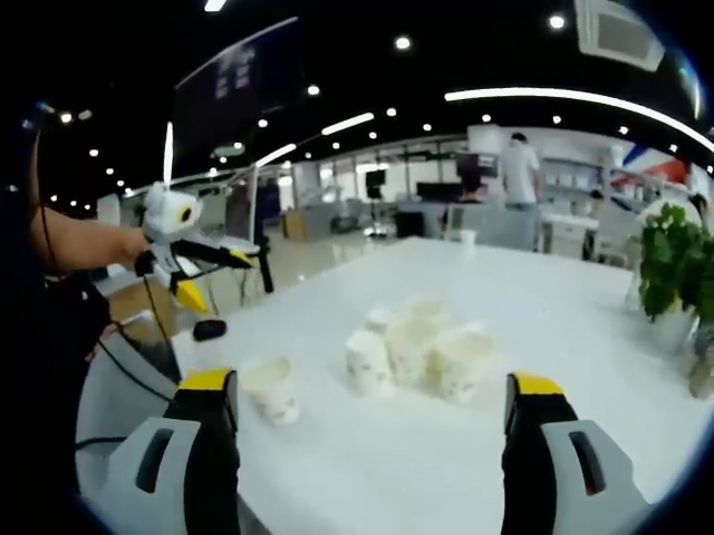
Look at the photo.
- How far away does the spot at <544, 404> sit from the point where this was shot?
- Close to 6.2 centimeters.
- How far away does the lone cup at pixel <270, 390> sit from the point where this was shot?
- Close to 22.9 centimeters.
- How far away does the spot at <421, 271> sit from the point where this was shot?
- Close to 78.5 centimeters.
